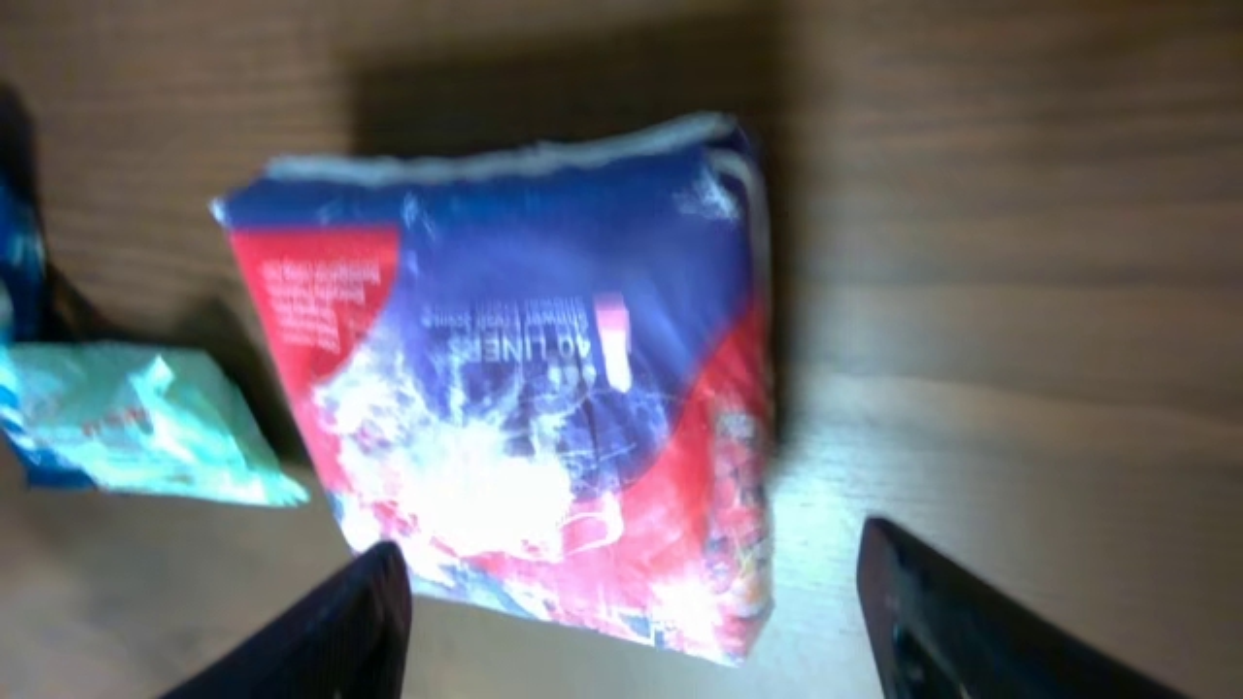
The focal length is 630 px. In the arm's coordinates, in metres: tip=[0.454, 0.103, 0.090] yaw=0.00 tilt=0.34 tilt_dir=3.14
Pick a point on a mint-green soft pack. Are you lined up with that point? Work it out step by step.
Mint-green soft pack: at (127, 418)
Going straight down, the gripper lands at: (683, 436)
Gap right in the image ~ -0.222 m
Gap up in the image ~ -0.054 m (as if seen from straight overhead; perspective puts the point's pixel above the landing spot)
Image right, in the arm's axes = (cos(yaw), sin(yaw)) = (cos(0.00), sin(0.00)) = (1.000, 0.000)
Image up, in the arm's axes = (-sin(yaw), cos(yaw)) = (0.000, 1.000)
Move = gap right * image right + gap up * image up = -0.222 * (1.000, 0.000) + (-0.054) * (0.000, 1.000) = (-0.222, -0.054) m
New position = tip + move = (0.454, 0.103) + (-0.222, -0.054) = (0.232, 0.049) m
Distance to move = sqrt((-0.222)**2 + (-0.054)**2) = 0.228 m
Lined up (within 0.02 m)? 0.228 >= 0.02, so no
